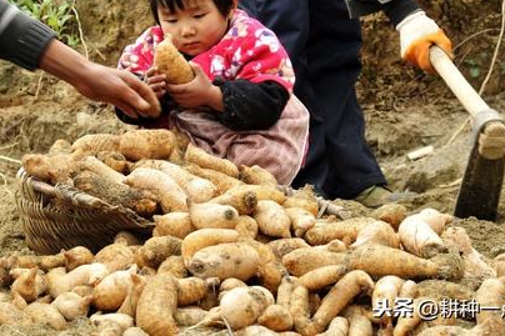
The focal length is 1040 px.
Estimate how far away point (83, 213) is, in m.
2.723
